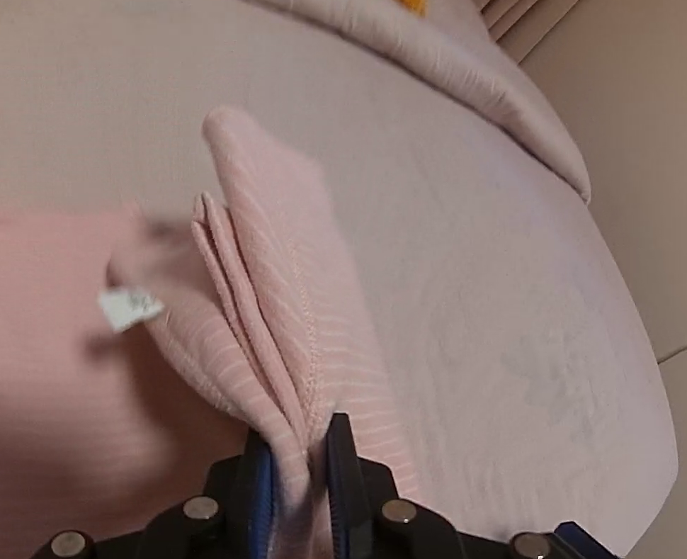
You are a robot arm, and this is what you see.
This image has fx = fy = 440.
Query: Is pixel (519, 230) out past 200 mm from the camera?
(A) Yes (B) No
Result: (A)
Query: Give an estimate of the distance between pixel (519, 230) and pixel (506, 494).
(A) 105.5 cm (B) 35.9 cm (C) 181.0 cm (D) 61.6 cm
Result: (B)
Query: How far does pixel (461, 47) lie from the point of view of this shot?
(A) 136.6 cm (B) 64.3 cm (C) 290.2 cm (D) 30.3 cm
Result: (B)
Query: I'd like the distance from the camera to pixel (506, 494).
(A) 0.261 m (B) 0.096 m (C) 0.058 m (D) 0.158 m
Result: (A)
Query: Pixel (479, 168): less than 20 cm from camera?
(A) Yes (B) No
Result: (B)
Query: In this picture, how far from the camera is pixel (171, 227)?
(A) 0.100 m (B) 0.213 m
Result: (B)
